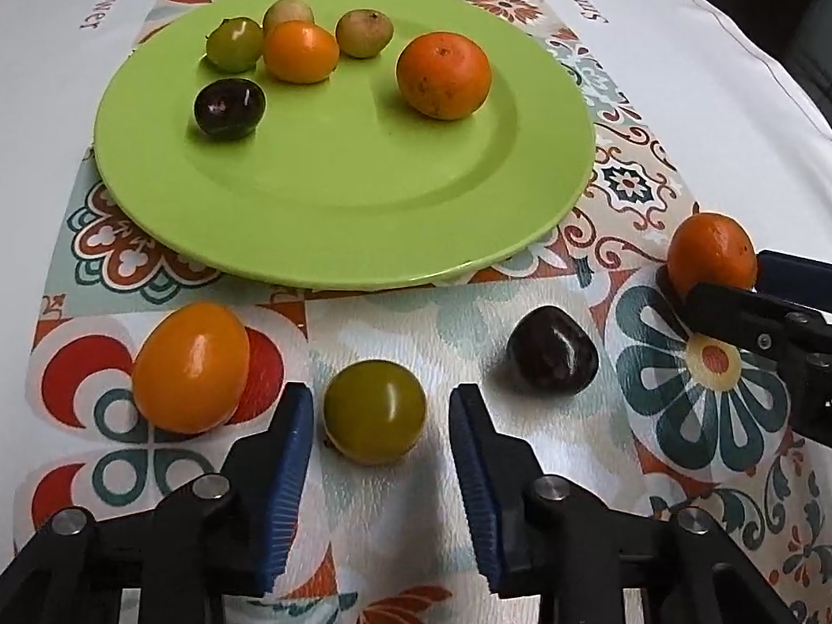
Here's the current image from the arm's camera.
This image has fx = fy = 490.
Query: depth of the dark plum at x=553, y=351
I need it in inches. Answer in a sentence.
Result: In this image, the depth of the dark plum at x=553, y=351 is roughly 5.1 in.
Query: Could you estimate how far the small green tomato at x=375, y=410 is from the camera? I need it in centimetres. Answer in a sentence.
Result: The small green tomato at x=375, y=410 is at a depth of 11.5 cm.
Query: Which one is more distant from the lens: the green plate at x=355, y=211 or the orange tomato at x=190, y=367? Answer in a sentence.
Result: Of the green plate at x=355, y=211 and the orange tomato at x=190, y=367, the one sitting further away is the green plate.
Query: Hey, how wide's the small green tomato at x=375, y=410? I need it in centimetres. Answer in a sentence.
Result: The real-world width of the small green tomato at x=375, y=410 is close to 2.6 cm.
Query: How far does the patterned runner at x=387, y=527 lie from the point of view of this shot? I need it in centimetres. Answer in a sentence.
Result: The camera sees the patterned runner at x=387, y=527 at a depth of 11.9 cm.
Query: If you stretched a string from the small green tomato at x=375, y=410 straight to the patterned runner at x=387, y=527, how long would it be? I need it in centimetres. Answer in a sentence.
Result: The vector from the small green tomato at x=375, y=410 to the patterned runner at x=387, y=527 has a length of 3.6 cm.
